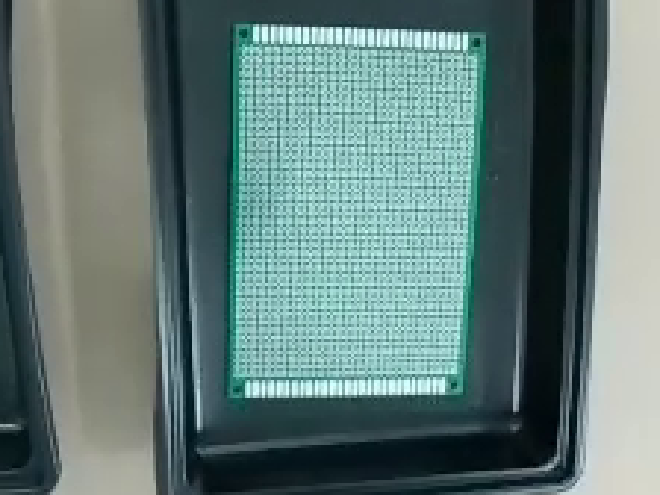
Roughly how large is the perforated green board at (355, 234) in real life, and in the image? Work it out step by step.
Physical size ≈ 11.8 cm
Edges: (353, 394), (359, 29)
Size in the image = √((359 - 353)² + (394 - 29)²) = 365 px
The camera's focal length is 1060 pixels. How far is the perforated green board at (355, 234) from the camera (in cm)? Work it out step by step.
Depth = focal length · physical size / size in the image = 1060 · 11.8 / 365 = 34.3 cm
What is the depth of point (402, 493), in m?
0.338
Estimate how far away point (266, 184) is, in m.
0.325
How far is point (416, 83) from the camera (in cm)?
31.8
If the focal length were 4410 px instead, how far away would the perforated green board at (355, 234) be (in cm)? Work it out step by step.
Depth = focal length · physical size / size in the image = 4410 · 11.8 / 365 = 142.6 cm
